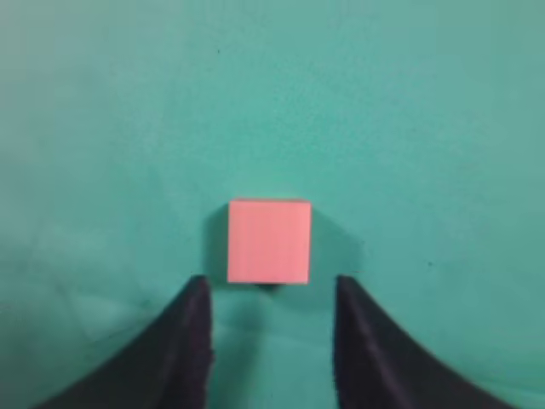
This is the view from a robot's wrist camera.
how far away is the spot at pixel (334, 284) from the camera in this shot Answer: about 201 mm
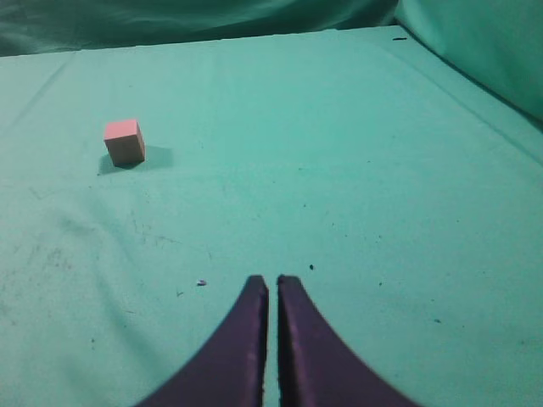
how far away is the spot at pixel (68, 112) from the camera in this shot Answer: about 502 mm
